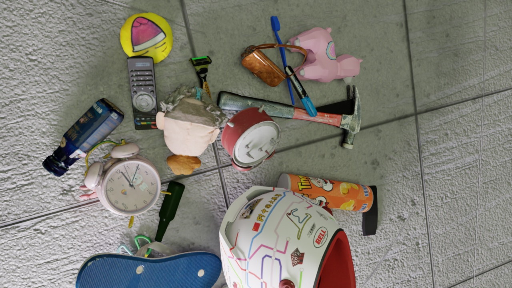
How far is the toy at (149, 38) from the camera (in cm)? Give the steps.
Edge pixels: (119, 37), (173, 38)
True size across the line of sight ≈ 9.7 cm
Size in the image = √((173 − 119)² + (38 − 37)²) = 54 px
Focal length ≈ 370 px
Depth = focal length × true size ÷ size in the image = 370 × 9.7 ÷ 54 = 66.5 cm
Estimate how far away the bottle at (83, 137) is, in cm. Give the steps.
Edge pixels: (48, 171), (115, 105)
True size across the line of sight ≈ 16.9 cm
Size in the image = √((115 − 48)² + (171 − 105)²) = 94 px
Depth = focal length × true size ÷ size in the image = 370 × 16.9 ÷ 94 = 66.5 cm
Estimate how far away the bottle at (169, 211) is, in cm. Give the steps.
Edge pixels: (178, 182), (157, 241)
True size across the line of sight ≈ 12.6 cm
Size in the image = √((178 − 157)² + (241 − 182)²) = 63 px
Depth = focal length × true size ÷ size in the image = 370 × 12.6 ÷ 63 = 74.0 cm
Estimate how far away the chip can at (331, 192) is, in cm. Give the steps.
Edge pixels: (276, 186), (373, 200)
True size across the line of sight ≈ 21.7 cm
Size in the image = √((373 − 276)² + (200 − 186)²) = 98 px
Depth = focal length × true size ÷ size in the image = 370 × 21.7 ÷ 98 = 81.9 cm
